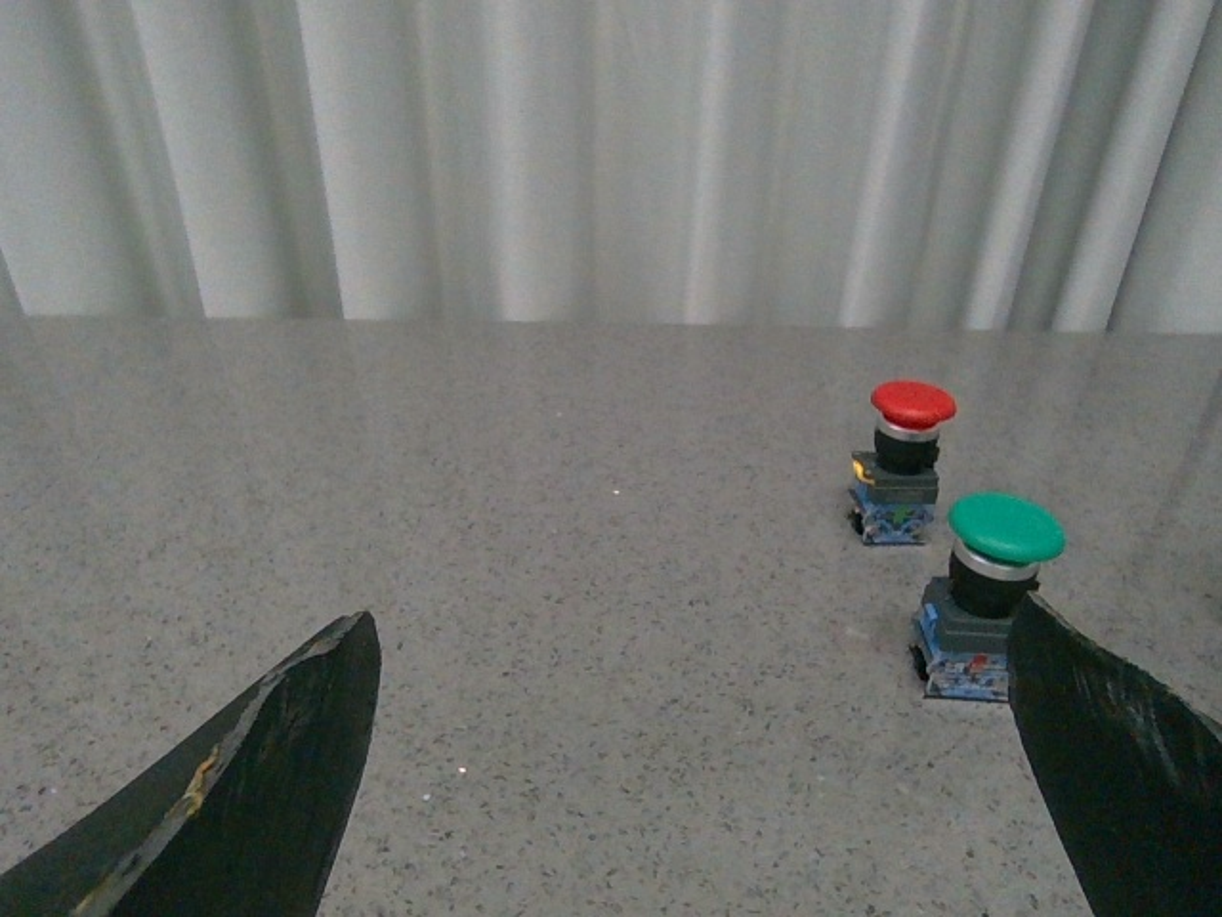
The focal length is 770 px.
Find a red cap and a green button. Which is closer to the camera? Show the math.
Red cap: at (913, 405), depth ≈ 35.3 cm
Green button: at (1003, 526), depth ≈ 26.7 cm
Comparison: 26.7 < 35.3
Closer: green button
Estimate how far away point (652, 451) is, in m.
0.471
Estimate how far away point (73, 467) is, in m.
0.443
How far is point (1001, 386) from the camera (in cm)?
56.7
